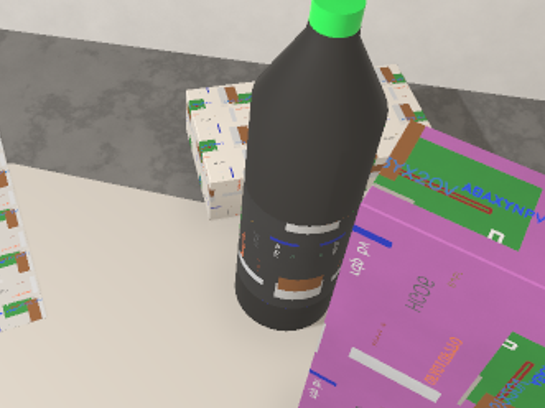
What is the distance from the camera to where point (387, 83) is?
0.72 m

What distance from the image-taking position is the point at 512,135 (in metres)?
0.77

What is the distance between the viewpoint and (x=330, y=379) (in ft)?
1.40

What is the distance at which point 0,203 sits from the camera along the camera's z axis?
2.155ft

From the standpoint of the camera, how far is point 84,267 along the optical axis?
0.62m
